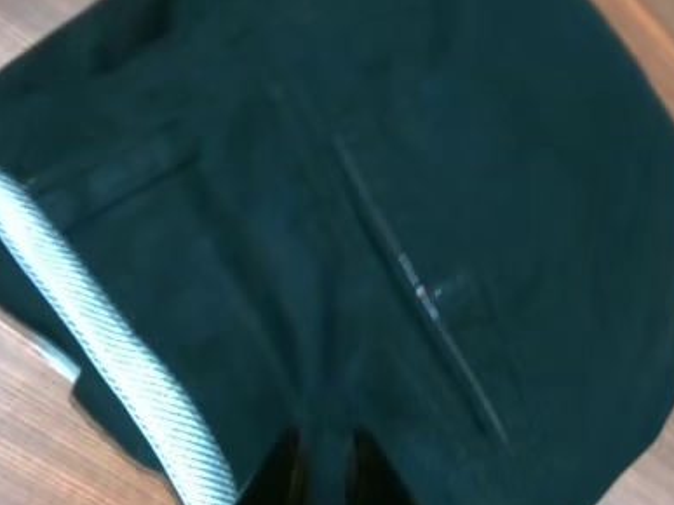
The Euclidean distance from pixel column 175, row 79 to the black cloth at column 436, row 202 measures 139 mm.
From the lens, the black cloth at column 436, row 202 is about 290 mm away.
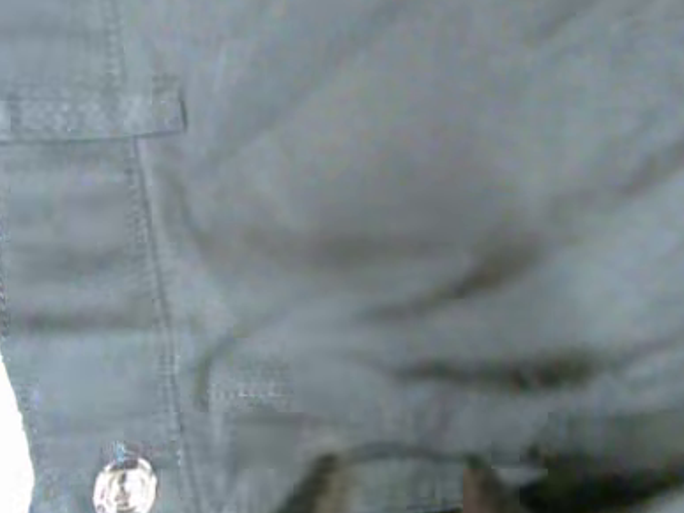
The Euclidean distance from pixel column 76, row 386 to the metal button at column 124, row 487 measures 34 mm.
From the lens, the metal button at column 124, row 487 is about 175 mm away.
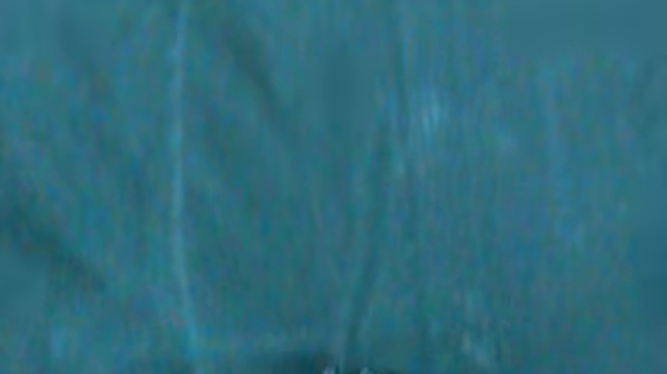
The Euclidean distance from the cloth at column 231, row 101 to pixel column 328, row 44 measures 18 mm.
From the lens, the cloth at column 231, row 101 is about 108 mm away.
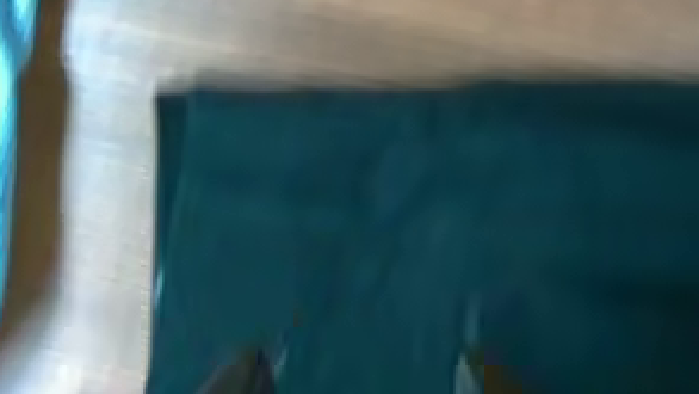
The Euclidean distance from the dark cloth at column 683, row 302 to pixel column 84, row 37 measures 201 mm.
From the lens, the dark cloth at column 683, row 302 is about 246 mm away.
